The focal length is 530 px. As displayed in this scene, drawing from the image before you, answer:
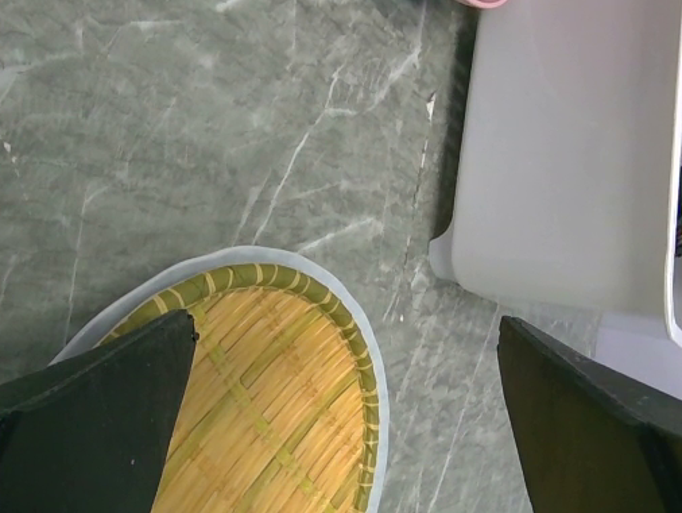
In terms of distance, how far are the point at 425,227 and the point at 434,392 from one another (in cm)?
13.3

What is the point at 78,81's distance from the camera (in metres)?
0.20

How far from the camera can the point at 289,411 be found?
235 millimetres

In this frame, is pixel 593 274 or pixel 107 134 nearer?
pixel 107 134

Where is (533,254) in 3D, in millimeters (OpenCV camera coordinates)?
(130, -1, 352)

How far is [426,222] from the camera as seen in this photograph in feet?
1.32

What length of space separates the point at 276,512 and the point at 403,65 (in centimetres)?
29.3

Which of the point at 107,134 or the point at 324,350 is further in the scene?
the point at 324,350

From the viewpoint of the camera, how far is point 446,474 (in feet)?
1.45

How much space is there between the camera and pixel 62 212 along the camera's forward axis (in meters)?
0.20

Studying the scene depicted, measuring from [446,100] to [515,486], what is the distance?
1.390 ft

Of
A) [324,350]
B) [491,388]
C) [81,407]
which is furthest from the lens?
[491,388]

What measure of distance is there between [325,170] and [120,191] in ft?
0.41

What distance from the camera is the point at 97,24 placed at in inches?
8.17

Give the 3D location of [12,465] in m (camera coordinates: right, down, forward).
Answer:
(-0.046, 0.029, 0.076)

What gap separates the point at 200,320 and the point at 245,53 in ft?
0.47

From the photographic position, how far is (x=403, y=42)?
37.0 centimetres

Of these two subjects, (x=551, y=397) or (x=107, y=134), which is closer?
(x=551, y=397)

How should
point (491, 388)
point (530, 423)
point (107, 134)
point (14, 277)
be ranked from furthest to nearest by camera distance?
point (491, 388) > point (107, 134) > point (14, 277) > point (530, 423)

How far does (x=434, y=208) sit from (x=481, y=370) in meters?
0.18

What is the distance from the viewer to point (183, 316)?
0.14m

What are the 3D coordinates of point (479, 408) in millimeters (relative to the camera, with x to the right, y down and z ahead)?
(130, 143, 488)

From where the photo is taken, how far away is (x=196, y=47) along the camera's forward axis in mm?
241
